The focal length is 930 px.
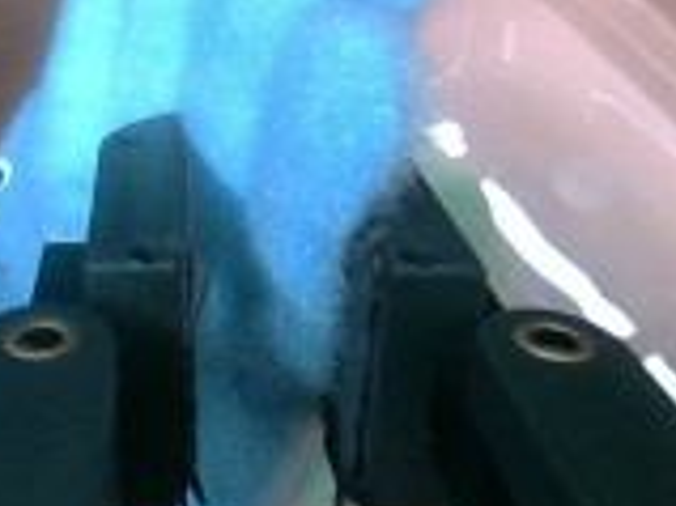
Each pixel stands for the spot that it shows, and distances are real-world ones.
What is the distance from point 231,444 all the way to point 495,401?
0.028 metres

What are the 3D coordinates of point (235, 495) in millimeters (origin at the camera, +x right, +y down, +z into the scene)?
(-10, 22, 88)

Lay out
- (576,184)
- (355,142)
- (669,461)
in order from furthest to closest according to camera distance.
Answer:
(576,184) > (355,142) > (669,461)

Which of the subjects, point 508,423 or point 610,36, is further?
point 610,36

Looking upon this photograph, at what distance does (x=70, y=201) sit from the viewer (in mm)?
95

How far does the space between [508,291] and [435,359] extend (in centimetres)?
16.6

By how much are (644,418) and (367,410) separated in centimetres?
2.3

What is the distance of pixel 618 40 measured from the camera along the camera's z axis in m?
0.272

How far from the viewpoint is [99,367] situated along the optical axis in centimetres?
6.5

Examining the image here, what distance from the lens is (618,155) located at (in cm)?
25.8

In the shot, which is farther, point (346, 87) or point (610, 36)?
point (610, 36)

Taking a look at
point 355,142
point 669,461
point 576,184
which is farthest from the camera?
point 576,184

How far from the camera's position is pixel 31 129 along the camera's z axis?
101mm

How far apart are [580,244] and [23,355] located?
0.658ft

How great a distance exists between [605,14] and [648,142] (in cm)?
4.2

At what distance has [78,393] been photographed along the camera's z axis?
63mm

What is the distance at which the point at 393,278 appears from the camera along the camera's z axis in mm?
79

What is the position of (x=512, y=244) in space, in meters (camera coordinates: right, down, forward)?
(0.043, -0.003, 0.250)

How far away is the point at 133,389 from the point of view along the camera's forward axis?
0.075m

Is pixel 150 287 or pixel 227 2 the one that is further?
pixel 227 2

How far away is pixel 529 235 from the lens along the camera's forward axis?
25.0cm

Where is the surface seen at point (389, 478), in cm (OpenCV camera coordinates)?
(0.4, 1.9, 8.5)

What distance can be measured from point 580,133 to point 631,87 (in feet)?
0.067
